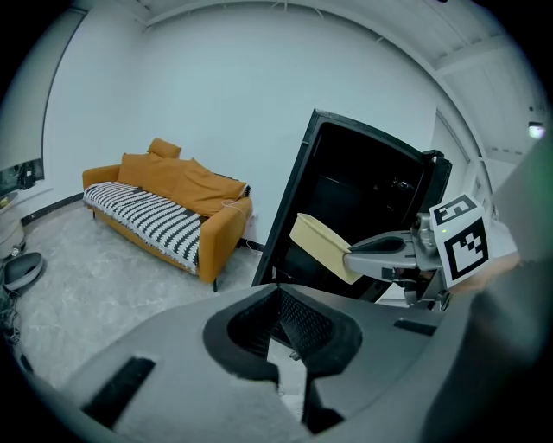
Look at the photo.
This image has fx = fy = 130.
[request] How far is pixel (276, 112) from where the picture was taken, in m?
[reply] about 0.816 metres
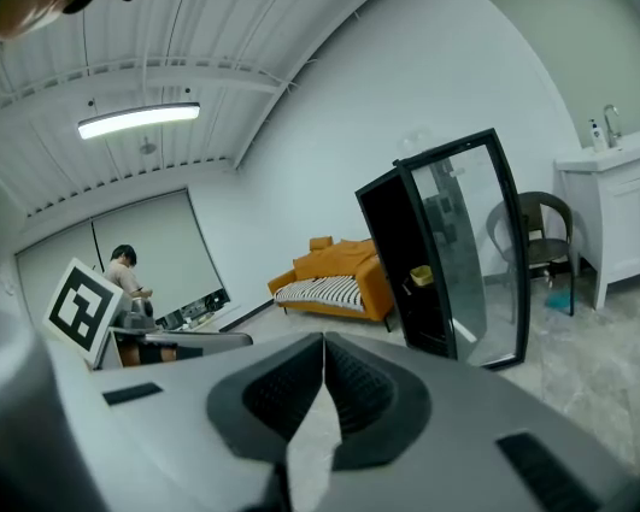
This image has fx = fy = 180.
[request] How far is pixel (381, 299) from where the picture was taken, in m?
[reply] about 1.288 metres
